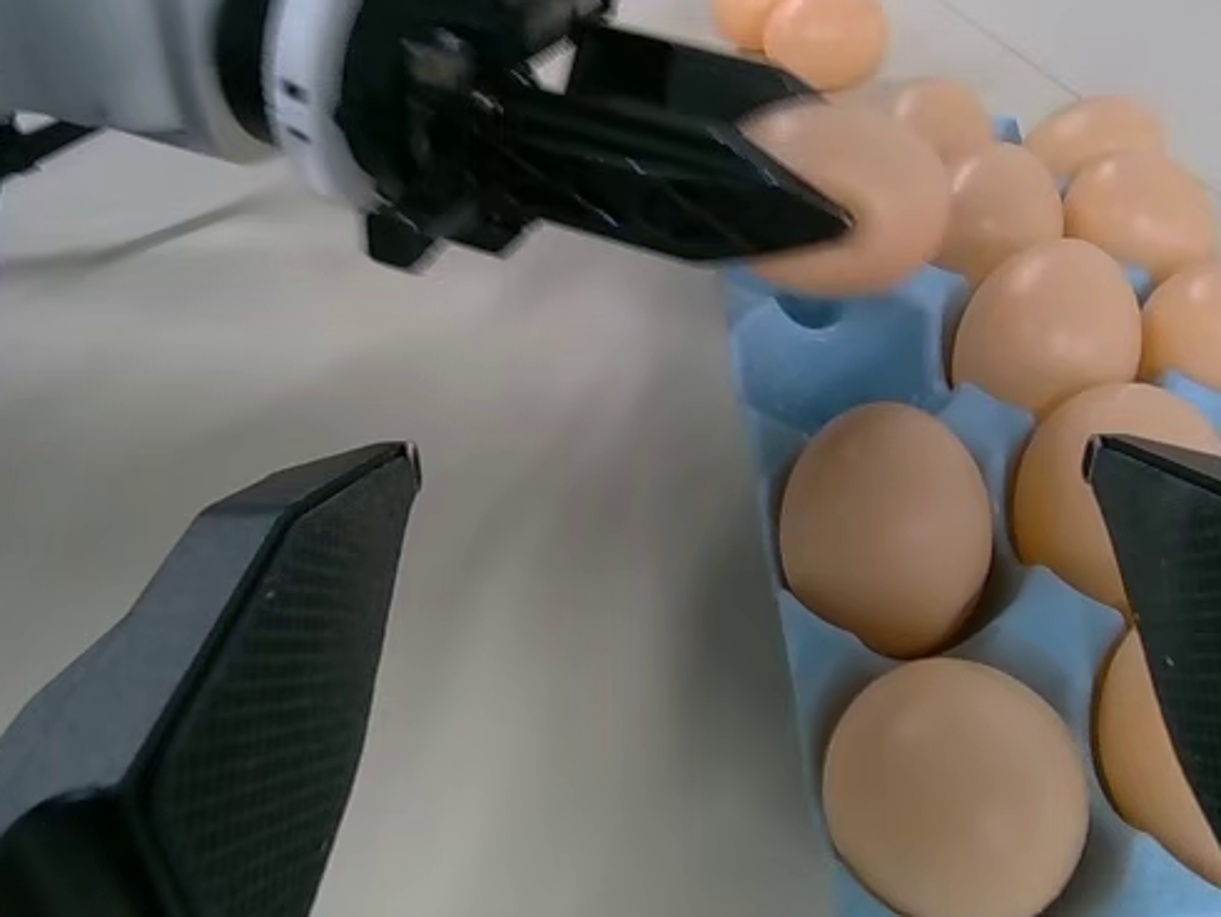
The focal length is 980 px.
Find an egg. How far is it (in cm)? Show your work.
Position in the image: (953, 773)
Endpoints: (867, 887), (1048, 705)
Size in pixels = sqrt((1048 - 867)**2 + (887 - 705)**2) = 257 px
Real size ~ 4.0 cm
Distance = focal length * real size / size in pixels = 980 * 4.0 / 257 = 15.3 cm
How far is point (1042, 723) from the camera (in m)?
0.15
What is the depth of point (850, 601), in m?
0.18
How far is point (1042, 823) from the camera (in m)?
0.15
